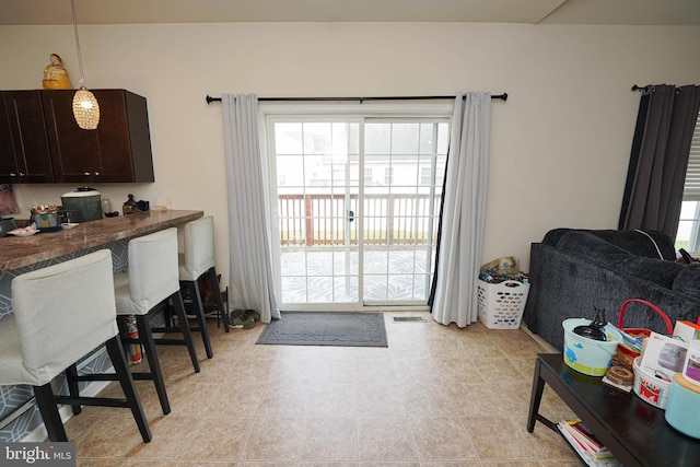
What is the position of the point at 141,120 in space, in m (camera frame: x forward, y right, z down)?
(2.57, -1.88, -1.01)

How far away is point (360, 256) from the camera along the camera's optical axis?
9.75 feet

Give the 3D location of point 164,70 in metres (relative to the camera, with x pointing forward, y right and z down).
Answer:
(2.59, -1.68, -1.48)

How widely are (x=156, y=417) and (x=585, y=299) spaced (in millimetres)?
2930

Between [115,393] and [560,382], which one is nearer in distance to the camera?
[560,382]

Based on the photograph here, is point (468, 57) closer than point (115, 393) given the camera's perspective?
No

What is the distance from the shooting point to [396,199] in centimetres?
294

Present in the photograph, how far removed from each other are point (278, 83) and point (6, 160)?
7.88ft

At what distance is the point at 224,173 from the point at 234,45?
1130 millimetres

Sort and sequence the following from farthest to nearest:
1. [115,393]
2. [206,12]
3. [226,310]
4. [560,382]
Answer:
1. [226,310]
2. [206,12]
3. [115,393]
4. [560,382]

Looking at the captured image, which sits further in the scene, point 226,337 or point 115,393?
point 226,337

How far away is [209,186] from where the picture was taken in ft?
9.04

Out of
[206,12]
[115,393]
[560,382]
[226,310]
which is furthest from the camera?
[226,310]

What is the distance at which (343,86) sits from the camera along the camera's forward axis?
260cm

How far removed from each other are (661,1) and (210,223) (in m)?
4.07

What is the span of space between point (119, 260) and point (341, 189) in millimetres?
1915

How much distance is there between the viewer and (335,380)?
2.03m

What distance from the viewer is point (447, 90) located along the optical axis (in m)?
2.61

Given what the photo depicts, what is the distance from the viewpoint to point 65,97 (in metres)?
2.36

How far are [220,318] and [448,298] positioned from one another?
88.5 inches

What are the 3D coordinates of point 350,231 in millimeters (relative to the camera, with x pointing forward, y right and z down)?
(2957, 6, -23)

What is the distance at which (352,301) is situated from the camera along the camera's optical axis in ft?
10.2

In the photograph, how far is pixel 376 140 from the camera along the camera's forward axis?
282cm
